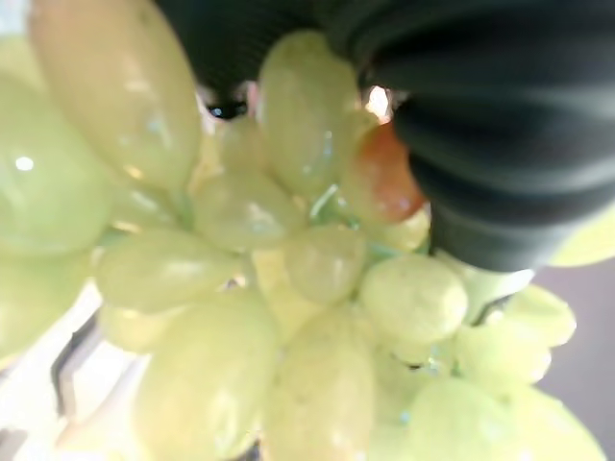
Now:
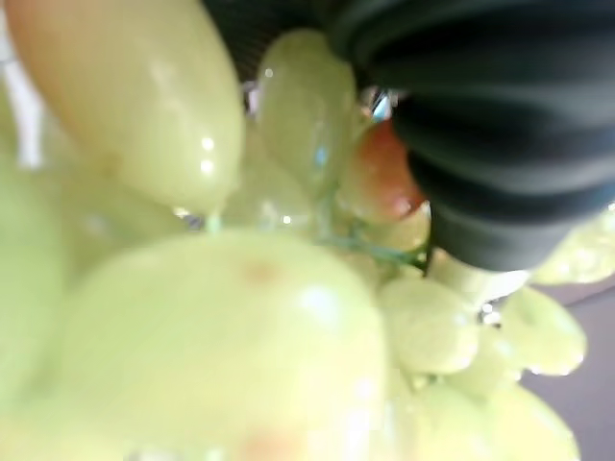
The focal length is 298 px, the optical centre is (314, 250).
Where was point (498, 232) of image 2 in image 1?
on the gripper
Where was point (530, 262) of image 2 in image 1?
on the gripper
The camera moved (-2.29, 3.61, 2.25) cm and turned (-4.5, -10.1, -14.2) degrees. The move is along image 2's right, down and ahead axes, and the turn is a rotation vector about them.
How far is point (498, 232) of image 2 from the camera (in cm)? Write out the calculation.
In image 1: it moves with the camera, so can't triangulate
Depth by eye ≈ 4.9 cm
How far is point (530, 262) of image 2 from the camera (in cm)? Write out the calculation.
In image 1: it moves with the camera, so can't triangulate
Depth by eye ≈ 5.5 cm
